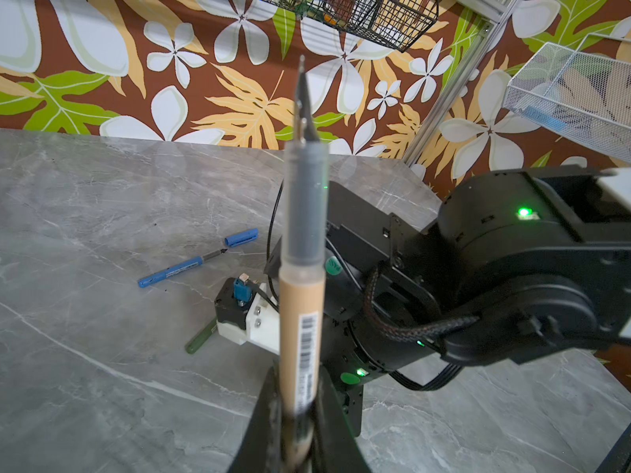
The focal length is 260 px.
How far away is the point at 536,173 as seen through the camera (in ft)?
0.51

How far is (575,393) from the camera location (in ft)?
1.54

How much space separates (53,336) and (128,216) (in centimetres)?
17.4

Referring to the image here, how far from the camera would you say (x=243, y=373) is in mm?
296

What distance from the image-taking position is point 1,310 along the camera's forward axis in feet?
0.81

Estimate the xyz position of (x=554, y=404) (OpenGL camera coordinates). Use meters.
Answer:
(0.362, -0.240, -0.437)

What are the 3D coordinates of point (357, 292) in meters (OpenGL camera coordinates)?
(0.024, -0.030, -0.156)

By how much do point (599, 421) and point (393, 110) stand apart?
0.70 metres

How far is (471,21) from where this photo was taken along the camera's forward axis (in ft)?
2.18

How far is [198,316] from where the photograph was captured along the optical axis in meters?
0.32

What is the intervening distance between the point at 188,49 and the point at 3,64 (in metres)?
0.26

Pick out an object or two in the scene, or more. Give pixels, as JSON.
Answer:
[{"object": "tan pen", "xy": [302, 254]}]

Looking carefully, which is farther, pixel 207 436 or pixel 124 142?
pixel 124 142

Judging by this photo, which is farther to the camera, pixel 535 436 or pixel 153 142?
pixel 153 142

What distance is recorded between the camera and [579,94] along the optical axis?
578mm

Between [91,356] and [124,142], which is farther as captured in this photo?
[124,142]

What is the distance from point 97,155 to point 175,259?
0.25 m

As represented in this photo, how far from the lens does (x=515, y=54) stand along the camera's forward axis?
664 millimetres
